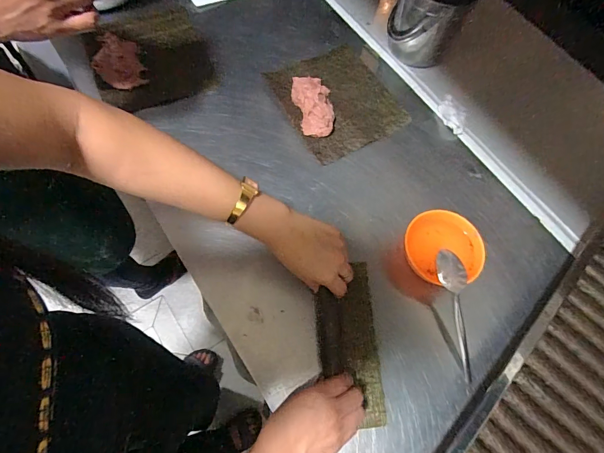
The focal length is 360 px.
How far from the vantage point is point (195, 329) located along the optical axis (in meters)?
1.220

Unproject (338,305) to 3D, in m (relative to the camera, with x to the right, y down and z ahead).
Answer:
(0.048, 0.105, 0.478)

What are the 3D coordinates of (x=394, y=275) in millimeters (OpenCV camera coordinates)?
(131, 69, 511)

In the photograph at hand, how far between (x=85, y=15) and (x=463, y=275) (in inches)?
20.13

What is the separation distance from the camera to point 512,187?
576 millimetres

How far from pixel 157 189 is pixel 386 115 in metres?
0.423

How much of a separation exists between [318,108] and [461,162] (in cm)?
24.5

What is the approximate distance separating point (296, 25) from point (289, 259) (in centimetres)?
50.9

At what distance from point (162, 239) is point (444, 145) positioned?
0.991 m

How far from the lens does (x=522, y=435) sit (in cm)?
42.0

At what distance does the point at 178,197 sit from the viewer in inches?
13.73

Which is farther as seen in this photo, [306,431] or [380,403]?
[380,403]

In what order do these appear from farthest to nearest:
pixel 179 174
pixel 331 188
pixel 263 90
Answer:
pixel 263 90, pixel 331 188, pixel 179 174

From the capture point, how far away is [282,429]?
0.352 meters

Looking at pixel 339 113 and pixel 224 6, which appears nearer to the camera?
pixel 339 113

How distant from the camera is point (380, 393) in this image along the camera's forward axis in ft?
1.446

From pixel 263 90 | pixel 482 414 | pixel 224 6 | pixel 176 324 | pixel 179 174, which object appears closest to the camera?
pixel 179 174

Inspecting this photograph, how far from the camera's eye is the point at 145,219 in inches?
47.03

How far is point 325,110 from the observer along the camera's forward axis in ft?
1.866

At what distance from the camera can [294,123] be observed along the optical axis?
58.3 centimetres

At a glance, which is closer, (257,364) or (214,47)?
(257,364)

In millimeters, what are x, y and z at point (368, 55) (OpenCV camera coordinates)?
(122, -314, 656)

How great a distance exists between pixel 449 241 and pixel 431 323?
0.378 feet
